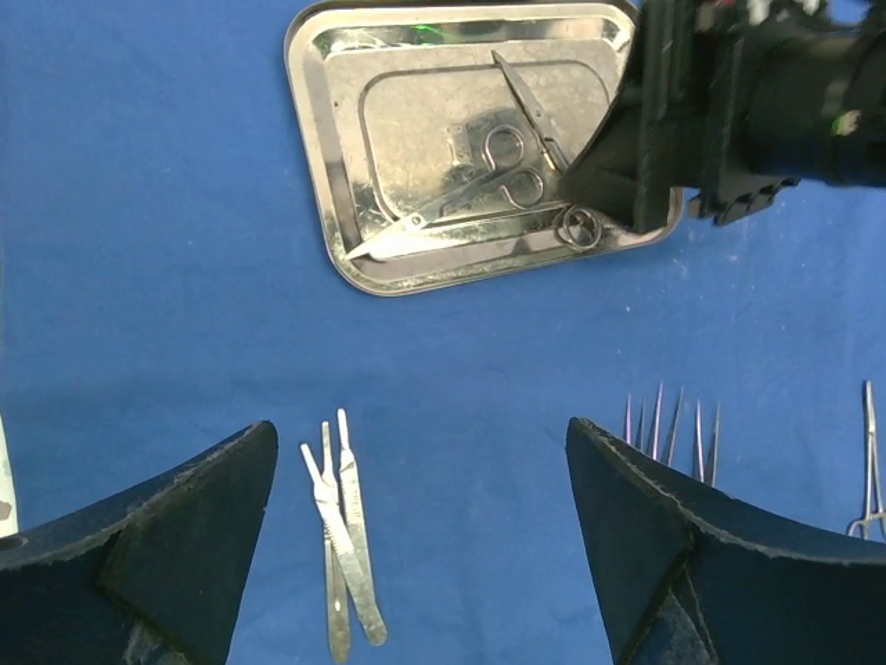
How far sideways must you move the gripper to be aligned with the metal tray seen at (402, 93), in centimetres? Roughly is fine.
left 2 cm

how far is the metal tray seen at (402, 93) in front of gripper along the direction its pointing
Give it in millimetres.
~236 mm

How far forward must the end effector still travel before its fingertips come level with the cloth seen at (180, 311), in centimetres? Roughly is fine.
~11 cm

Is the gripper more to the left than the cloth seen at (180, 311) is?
no

